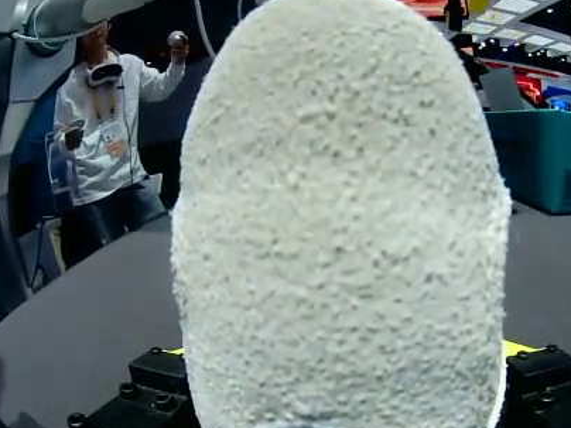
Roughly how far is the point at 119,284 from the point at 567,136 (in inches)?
20.85

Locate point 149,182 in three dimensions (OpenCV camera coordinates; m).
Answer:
(-0.638, -0.145, 1.287)

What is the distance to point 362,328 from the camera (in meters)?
0.042

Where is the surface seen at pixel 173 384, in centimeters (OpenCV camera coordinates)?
(-3.4, 4.5, 6.9)

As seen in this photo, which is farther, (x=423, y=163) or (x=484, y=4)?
(x=484, y=4)

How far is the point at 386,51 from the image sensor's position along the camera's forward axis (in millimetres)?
44

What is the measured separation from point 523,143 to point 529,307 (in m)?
0.324

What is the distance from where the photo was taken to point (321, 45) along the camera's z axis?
0.046 meters

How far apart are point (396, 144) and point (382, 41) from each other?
0.019 m

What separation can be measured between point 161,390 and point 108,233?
126.9 centimetres

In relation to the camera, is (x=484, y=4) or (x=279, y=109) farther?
(x=484, y=4)

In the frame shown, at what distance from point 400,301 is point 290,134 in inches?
1.24

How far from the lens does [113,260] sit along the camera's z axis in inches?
12.66

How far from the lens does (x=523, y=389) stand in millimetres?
48

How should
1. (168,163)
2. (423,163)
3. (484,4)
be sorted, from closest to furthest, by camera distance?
(423,163)
(484,4)
(168,163)

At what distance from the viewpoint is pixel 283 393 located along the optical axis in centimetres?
4.5

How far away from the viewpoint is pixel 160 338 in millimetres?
170

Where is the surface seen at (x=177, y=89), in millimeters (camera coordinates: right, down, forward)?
(-1101, -1186, 2621)

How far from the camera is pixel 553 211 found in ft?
0.887

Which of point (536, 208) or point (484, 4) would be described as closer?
point (484, 4)

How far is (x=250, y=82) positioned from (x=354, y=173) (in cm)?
2.5

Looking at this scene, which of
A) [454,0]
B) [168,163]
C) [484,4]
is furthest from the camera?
[168,163]

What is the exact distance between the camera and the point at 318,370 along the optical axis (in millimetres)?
43
